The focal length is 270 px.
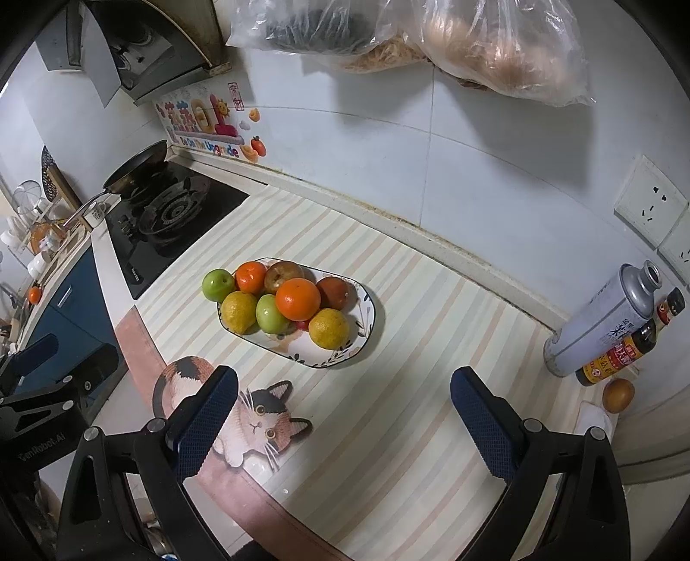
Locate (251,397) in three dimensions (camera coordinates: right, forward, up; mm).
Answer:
(-140, 371, -160)

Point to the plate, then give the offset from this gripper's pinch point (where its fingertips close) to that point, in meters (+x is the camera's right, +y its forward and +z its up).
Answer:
[365,332], offset (0.032, 0.260, -0.021)

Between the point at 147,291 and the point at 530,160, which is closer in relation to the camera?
the point at 530,160

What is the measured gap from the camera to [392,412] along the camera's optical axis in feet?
1.13

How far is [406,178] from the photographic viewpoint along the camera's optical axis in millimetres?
396

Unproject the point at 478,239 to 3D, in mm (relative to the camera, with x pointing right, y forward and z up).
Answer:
(220, 388, 87)

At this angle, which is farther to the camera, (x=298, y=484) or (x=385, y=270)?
(x=385, y=270)

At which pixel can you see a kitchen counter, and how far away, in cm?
[431, 268], 46.6 cm

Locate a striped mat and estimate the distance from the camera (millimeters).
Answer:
(410, 410), 341 millimeters

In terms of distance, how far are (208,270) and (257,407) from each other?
31.5 cm

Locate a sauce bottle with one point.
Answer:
(625, 345)

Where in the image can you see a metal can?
(600, 319)

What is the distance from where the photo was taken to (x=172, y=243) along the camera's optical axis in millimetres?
587

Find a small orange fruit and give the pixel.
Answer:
(618, 395)

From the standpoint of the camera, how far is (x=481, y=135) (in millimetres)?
256

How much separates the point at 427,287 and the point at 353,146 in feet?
0.91

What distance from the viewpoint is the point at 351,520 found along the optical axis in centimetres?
26.2

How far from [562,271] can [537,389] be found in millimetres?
189

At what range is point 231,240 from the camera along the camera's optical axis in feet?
1.84

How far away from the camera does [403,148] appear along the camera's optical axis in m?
0.35

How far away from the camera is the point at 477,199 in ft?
1.10

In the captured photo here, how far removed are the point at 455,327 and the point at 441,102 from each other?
0.33 metres

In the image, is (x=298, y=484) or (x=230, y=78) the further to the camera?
(x=230, y=78)
